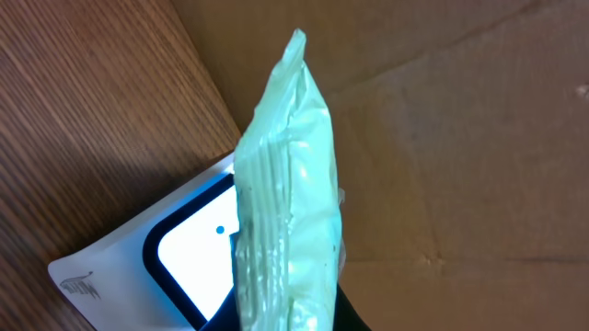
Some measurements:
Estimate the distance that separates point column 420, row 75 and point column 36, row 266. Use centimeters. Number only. 23.2
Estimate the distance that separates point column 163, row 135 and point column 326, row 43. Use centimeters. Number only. 13.1
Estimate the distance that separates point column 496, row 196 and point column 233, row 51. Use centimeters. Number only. 21.3
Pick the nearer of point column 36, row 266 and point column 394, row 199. point column 36, row 266
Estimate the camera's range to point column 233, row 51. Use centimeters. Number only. 24.2
